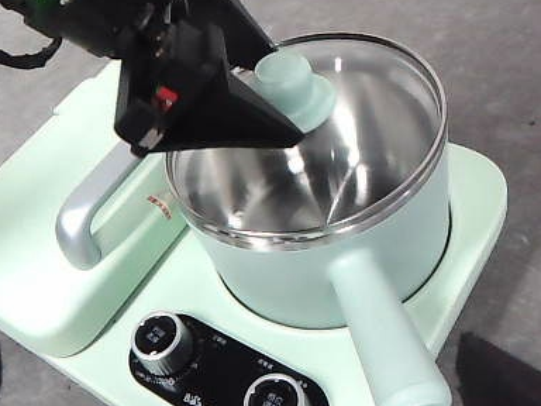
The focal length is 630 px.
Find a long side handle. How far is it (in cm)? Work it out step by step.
Pixel: (381, 339)
Edge pixels: (358, 354), (418, 328)
Apparent size = √((418 − 358)² + (354 − 328)²) = 65 px
Actual size ≈ 2.9 cm
Distance = focal length × actual size / apparent size = 630 × 2.9 / 65 = 28.1 cm
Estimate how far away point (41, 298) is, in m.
0.403
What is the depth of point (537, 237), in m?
0.425
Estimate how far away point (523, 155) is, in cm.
47.1
